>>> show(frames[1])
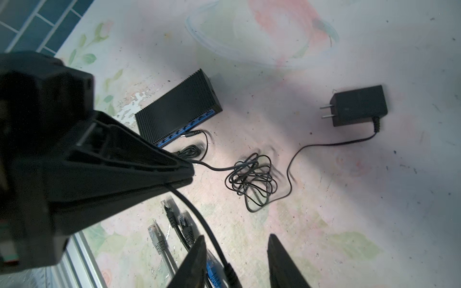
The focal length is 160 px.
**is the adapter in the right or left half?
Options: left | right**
right

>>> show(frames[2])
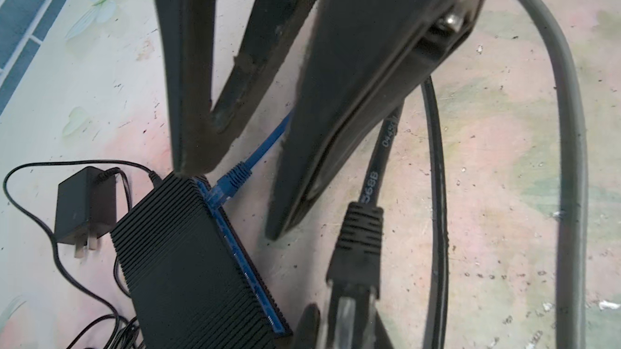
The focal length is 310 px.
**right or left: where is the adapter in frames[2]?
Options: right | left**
left

